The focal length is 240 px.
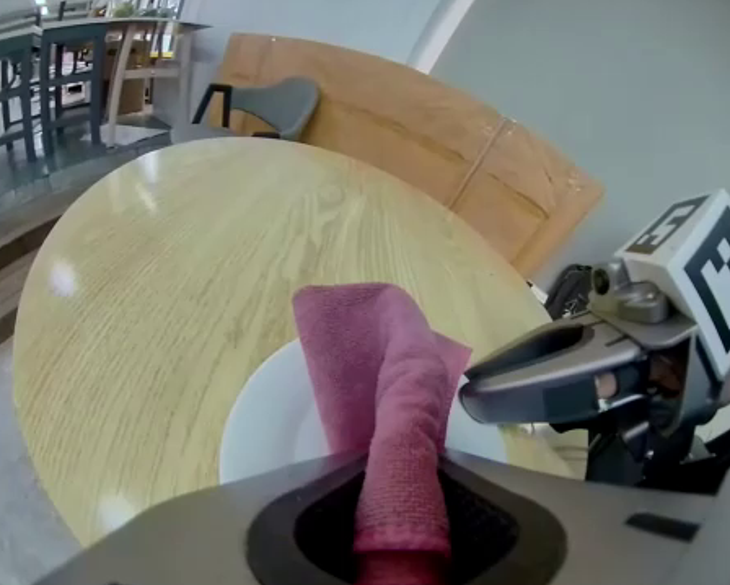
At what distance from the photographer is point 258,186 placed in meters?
0.26

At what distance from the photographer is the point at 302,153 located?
1.245ft

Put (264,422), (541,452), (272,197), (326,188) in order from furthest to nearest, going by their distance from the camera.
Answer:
(326,188) → (272,197) → (541,452) → (264,422)

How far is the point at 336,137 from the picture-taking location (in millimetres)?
1009

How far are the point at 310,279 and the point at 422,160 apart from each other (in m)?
0.89

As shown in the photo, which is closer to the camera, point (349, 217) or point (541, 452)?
point (541, 452)

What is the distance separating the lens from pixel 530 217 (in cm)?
74.7

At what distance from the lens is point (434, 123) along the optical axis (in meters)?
0.80

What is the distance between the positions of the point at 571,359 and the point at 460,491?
0.294 ft

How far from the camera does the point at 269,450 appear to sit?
8.8 cm

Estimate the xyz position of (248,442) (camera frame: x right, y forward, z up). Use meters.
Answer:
(-0.049, 0.086, -0.060)

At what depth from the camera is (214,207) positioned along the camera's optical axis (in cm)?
20.3

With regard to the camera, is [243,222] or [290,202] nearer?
[243,222]

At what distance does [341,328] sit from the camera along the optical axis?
0.13m

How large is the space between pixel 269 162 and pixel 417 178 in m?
0.73

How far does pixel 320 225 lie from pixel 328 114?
1.04 metres

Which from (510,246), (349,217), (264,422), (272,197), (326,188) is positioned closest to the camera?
(264,422)

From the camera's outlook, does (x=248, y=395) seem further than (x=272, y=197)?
No

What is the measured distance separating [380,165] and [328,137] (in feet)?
0.96

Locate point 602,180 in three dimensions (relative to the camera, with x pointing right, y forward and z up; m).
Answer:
(0.932, 0.697, 0.496)

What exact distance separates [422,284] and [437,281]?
2.8 cm

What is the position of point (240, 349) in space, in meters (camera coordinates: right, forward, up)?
(-0.068, 0.125, -0.029)

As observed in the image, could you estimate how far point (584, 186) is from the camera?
61.4cm
